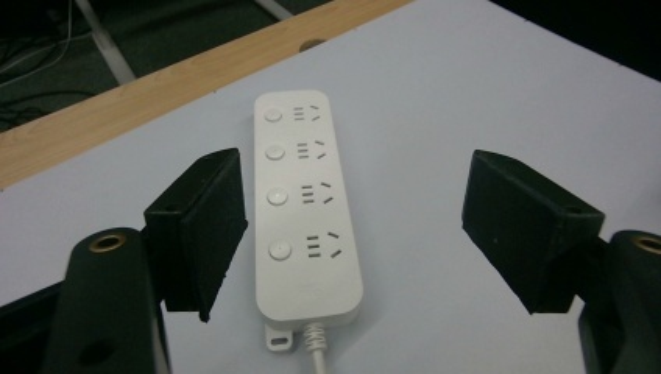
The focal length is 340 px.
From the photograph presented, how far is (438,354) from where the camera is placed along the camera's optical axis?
221 mm

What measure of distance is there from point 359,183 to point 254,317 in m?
0.137

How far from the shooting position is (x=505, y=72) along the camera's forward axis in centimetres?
38.9

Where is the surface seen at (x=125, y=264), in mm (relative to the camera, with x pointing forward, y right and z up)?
(65, -39, -15)

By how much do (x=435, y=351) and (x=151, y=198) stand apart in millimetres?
249

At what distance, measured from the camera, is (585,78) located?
385 mm

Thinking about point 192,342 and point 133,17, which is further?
point 133,17

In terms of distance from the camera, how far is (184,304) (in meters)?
0.079

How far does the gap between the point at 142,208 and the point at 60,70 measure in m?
1.712

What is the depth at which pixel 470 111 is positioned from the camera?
35.1 centimetres

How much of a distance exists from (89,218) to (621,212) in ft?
1.451

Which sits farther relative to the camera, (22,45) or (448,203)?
(22,45)

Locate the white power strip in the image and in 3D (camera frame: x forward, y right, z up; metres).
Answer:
(307, 208), at (0.245, -0.017, -0.015)

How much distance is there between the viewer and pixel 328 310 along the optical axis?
205 mm

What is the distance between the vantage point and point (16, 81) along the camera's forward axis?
1.461m

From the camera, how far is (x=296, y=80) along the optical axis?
37.3 cm

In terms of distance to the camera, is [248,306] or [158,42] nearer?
[248,306]

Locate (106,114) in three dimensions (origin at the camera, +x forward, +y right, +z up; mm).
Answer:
(363, -242, 79)
